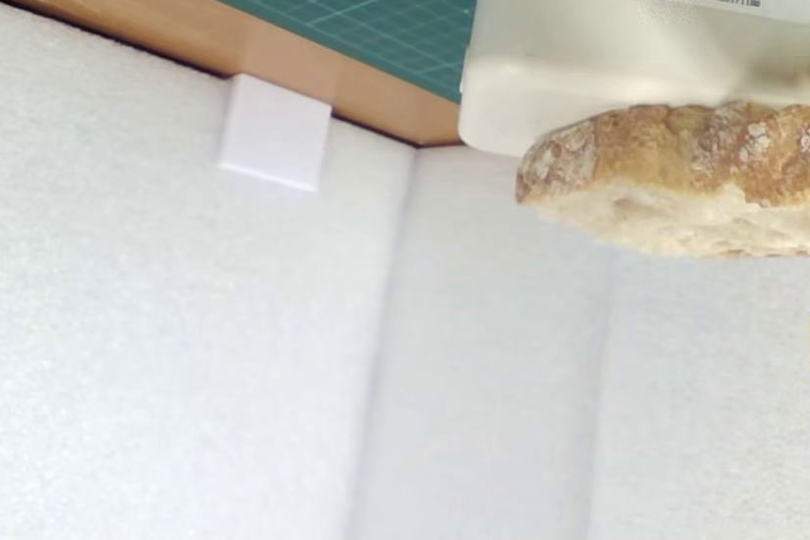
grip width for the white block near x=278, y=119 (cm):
8
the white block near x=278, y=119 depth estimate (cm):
55
